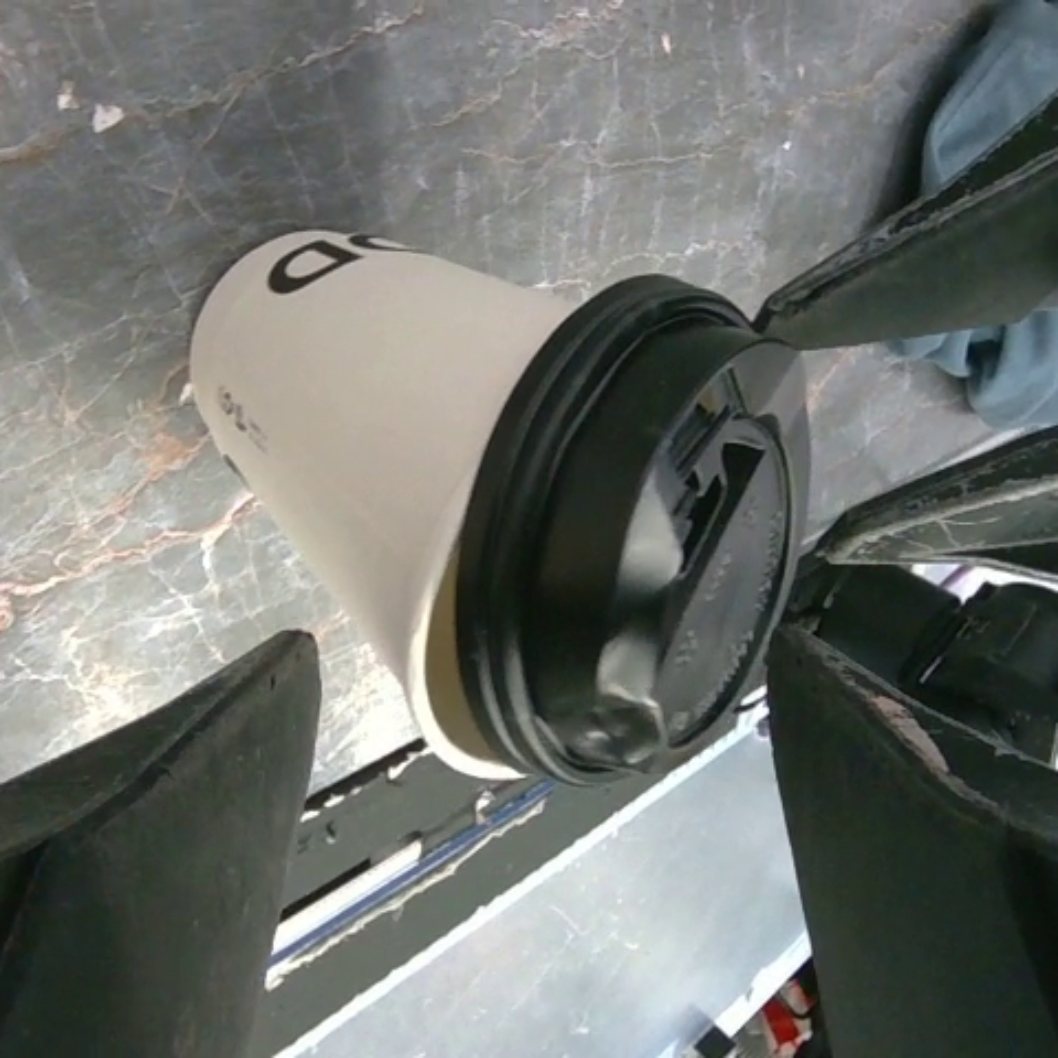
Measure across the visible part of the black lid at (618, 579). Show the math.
Physical size ≈ 8.5 cm
Edge pixels: (562, 779), (701, 292)
Size in the image = √((701 - 562)² + (779 - 292)²) = 506 px
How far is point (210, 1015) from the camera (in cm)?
9.9
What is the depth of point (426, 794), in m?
0.358
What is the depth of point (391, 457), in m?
0.154
